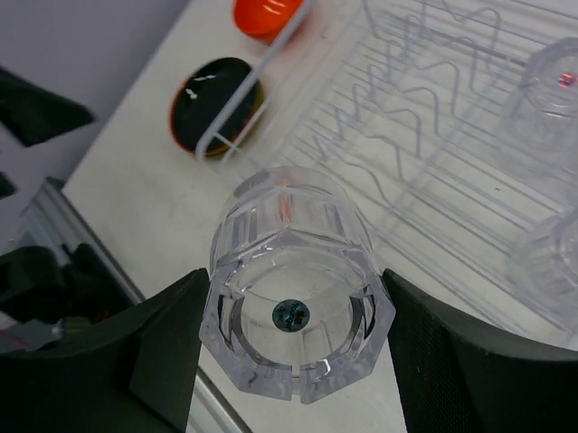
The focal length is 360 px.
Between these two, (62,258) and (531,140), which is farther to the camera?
(62,258)

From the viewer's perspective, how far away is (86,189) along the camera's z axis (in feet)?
2.08

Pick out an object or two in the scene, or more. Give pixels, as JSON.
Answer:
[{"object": "round black plate", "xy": [218, 103]}, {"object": "small clear ribbed tumbler", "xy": [291, 316]}]

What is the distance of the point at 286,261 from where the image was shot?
0.413 ft

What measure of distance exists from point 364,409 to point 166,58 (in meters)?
0.62

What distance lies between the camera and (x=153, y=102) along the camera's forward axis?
61.5 centimetres

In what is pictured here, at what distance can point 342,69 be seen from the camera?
1.554ft

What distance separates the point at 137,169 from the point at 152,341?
0.56 m

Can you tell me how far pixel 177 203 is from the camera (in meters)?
0.54

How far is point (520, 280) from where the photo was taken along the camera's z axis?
331 millimetres

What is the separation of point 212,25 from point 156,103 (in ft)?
0.53

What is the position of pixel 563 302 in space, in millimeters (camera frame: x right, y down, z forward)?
(250, 78, 313)

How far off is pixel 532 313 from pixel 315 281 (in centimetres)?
29.9

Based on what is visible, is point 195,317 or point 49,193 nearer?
point 195,317

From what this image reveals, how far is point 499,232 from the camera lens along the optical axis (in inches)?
13.70

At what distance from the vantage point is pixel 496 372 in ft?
0.20

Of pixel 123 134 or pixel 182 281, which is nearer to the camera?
pixel 182 281

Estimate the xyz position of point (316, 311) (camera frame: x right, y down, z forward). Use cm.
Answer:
(1.0, 3.5, 12.9)
